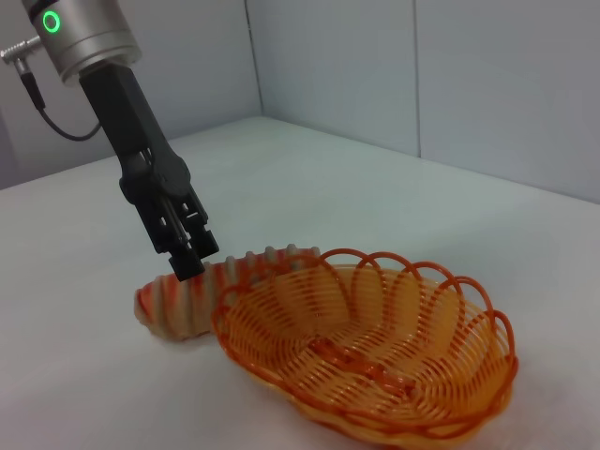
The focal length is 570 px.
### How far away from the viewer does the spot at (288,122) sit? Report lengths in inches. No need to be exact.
The estimated depth of the spot at (288,122) from the camera is 37 in.

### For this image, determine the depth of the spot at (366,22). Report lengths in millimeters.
From the viewpoint of this photo, the spot at (366,22) is 704 mm away.

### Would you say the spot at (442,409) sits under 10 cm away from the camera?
no

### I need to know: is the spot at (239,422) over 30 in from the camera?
no

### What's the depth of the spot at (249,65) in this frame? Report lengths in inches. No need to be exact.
The distance between the lens and the spot at (249,65) is 39 in.

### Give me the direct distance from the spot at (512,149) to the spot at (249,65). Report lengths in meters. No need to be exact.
Measured in 3D, the distance from the spot at (512,149) to the spot at (249,65) is 0.54 m.

